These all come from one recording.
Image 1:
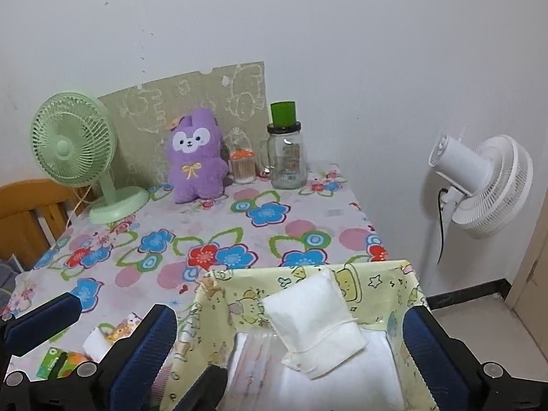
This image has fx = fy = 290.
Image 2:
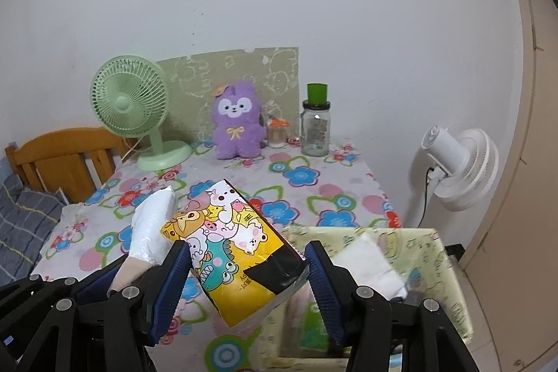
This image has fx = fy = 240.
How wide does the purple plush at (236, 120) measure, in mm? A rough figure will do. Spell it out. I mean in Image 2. one hundred twenty-six millimetres
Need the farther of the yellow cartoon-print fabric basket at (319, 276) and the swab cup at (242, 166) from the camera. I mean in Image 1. the swab cup
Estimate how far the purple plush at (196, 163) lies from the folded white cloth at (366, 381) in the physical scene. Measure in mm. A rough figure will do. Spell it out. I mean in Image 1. five hundred thirty-three millimetres
